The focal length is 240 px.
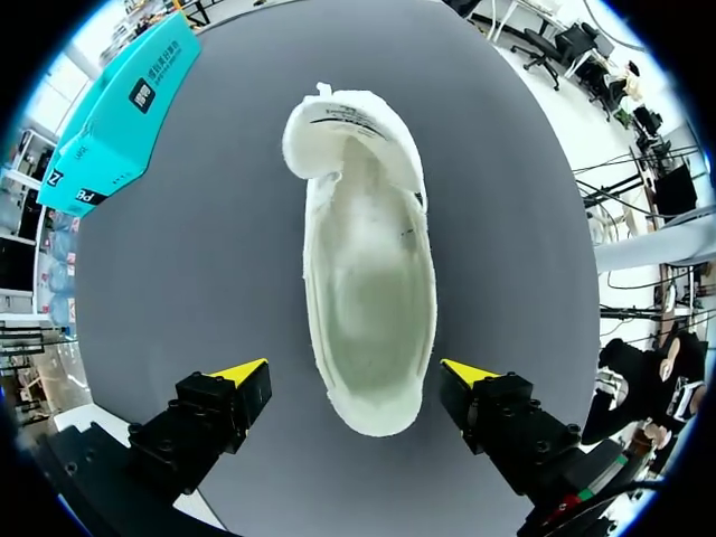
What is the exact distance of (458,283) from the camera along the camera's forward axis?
0.222m

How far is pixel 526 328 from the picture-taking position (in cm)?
21.8

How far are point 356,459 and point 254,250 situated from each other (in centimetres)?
25.3

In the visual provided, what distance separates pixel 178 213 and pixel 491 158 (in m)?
0.399

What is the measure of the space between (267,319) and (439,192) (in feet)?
0.717

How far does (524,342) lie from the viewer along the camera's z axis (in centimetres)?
21.7

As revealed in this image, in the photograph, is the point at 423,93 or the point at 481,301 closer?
the point at 481,301

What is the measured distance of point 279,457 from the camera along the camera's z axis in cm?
20.2

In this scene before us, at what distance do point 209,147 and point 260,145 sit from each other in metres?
0.081

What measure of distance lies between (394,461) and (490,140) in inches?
16.31

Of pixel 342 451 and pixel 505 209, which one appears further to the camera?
pixel 505 209

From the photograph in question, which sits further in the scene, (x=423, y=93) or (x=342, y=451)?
(x=423, y=93)

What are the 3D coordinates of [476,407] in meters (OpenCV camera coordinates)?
(0.042, 0.047, 0.065)

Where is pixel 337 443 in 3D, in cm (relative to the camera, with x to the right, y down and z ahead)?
(-2.0, 18.1, 20.6)

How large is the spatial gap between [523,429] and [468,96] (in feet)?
1.270

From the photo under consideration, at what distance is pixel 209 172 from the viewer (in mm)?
232

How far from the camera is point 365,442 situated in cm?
20.6

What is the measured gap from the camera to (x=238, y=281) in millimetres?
220

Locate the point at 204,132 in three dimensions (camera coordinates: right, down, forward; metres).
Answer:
(-0.214, -0.201, 0.238)

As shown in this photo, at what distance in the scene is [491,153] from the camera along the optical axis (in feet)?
0.777

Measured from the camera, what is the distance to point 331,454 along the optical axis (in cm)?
20.4
